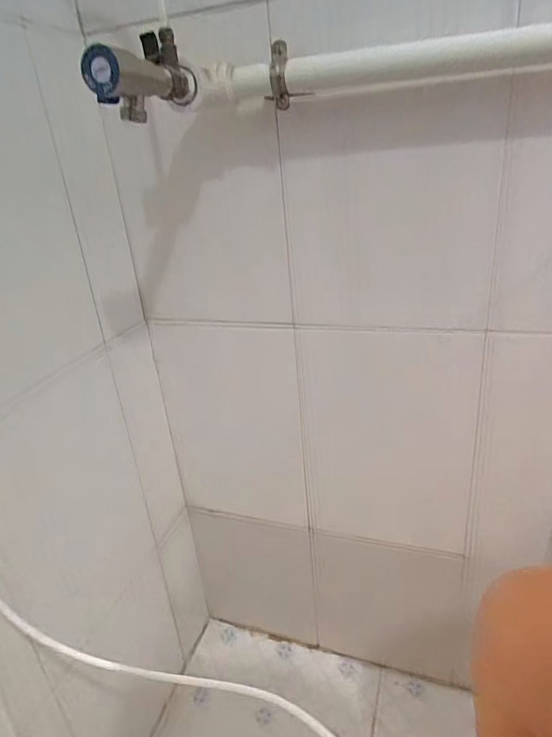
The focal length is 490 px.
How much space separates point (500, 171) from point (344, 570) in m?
0.54

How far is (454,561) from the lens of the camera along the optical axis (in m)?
0.62

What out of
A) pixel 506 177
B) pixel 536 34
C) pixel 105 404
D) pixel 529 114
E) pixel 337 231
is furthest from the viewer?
pixel 105 404

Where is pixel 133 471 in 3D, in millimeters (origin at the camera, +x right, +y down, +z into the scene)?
(-180, 130, 616)

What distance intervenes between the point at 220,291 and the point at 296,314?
0.300ft

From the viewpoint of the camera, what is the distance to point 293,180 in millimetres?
469

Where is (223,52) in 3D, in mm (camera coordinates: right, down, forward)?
(-50, -298, 461)

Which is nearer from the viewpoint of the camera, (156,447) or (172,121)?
(172,121)

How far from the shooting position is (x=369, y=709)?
0.70m

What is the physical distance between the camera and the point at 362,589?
70.0 cm

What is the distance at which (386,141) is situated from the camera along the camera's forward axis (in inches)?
17.39

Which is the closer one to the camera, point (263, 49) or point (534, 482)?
point (263, 49)

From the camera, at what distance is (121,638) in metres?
0.61

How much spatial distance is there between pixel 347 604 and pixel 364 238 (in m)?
0.53

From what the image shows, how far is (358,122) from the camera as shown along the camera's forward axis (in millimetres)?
434

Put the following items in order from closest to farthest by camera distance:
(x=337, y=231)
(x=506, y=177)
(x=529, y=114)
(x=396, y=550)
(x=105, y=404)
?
(x=529, y=114)
(x=506, y=177)
(x=337, y=231)
(x=105, y=404)
(x=396, y=550)

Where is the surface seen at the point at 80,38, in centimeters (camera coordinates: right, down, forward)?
(-19.0, -32.0, 47.4)

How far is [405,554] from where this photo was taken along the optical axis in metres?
0.65

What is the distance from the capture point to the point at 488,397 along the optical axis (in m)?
0.52

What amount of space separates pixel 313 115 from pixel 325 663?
76.1 cm

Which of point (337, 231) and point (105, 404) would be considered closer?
point (337, 231)

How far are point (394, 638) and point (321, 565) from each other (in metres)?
0.16

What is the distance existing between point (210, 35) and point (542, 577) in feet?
1.74
